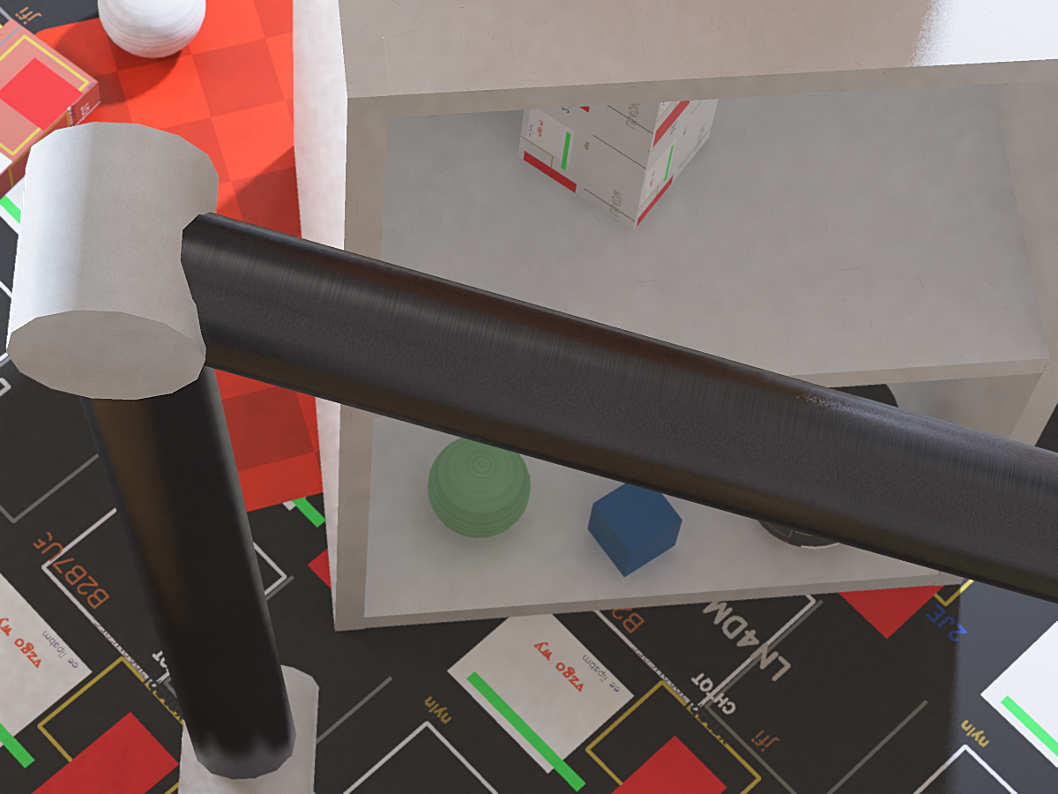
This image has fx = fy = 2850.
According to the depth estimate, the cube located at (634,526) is 1.56m from the camera.
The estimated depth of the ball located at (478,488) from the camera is 1.54m.
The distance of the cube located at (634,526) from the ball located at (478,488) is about 0.09m.
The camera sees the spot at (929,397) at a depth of 1.59m.
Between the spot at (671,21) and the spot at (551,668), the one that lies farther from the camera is the spot at (551,668).
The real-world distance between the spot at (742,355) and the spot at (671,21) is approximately 0.27m.
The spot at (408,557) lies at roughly 1.58m from the camera.
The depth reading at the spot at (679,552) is 1.59m.
